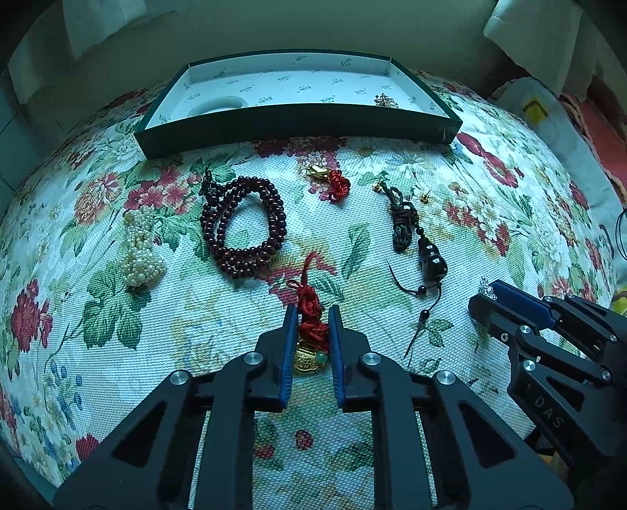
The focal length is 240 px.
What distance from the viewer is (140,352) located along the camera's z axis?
0.360 ft

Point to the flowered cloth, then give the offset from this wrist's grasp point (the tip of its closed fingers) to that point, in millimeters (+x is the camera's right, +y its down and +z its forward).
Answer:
[510, 219], offset (199, -69, 52)

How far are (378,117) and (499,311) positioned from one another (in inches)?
7.31

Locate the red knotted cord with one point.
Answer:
(312, 314)

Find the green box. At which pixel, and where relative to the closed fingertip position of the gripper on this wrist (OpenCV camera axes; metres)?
(297, 126), offset (-0.013, -0.147, 0.061)

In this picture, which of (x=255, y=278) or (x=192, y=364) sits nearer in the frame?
(x=192, y=364)

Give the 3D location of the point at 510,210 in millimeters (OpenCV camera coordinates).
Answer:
(207, -45, 188)

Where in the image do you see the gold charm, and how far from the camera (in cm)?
(307, 360), 11.3 cm

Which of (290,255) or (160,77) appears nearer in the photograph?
(290,255)

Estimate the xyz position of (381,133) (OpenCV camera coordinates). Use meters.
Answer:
(0.068, -0.118, 0.210)

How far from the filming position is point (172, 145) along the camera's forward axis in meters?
0.178

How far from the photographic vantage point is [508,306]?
0.120 meters

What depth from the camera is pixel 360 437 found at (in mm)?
100

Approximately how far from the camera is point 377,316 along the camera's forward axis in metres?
0.133

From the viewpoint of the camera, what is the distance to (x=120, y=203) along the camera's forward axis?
16.0 cm

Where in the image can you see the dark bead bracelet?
(243, 228)

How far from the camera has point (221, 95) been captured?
0.797ft

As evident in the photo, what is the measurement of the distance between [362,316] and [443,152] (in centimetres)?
20.3

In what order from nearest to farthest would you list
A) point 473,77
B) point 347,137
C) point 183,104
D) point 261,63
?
point 347,137, point 183,104, point 261,63, point 473,77

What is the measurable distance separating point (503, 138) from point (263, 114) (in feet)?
1.230

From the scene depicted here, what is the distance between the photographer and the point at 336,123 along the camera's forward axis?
195 mm

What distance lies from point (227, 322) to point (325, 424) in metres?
0.077
